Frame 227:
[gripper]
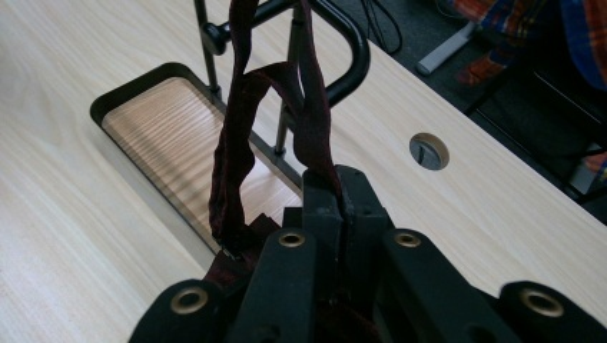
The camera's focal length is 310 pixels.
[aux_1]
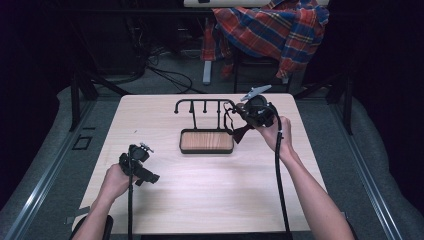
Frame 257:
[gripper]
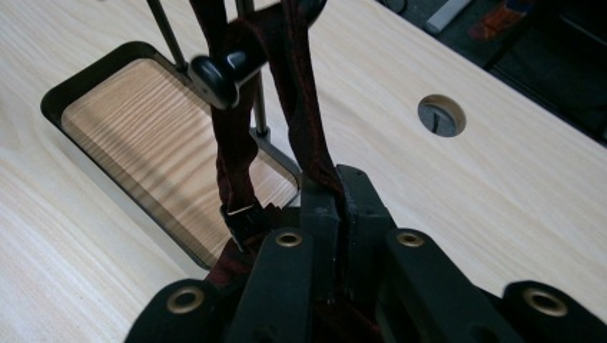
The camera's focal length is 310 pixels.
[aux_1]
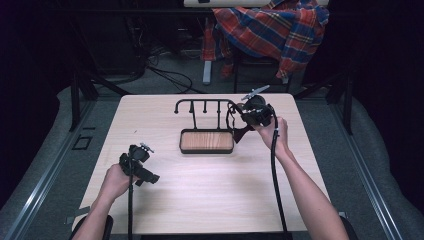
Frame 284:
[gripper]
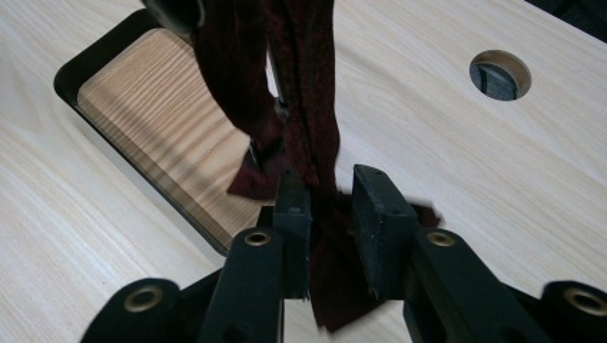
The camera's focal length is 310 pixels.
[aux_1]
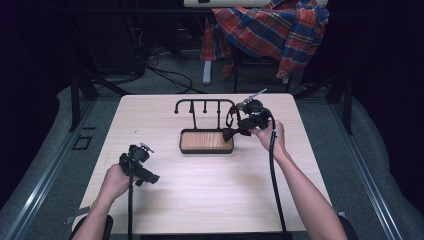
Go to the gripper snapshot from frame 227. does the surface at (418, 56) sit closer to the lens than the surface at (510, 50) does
no
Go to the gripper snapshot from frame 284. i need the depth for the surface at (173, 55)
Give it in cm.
26
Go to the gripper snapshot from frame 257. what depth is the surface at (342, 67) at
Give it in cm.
32
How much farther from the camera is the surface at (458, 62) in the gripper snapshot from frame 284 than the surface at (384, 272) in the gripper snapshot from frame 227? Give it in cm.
19
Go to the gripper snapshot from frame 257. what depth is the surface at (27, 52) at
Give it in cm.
29
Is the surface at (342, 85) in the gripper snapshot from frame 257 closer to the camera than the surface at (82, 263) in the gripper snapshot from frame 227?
no
